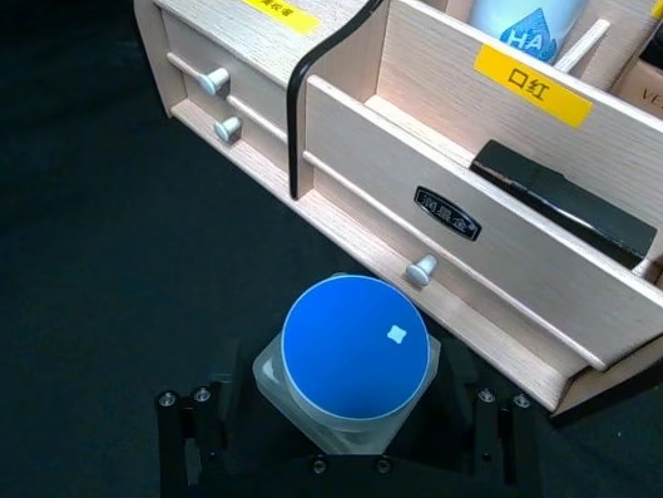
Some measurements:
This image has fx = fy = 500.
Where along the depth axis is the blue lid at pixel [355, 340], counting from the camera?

17.9 centimeters.

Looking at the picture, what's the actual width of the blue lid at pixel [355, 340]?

5.2 centimeters.

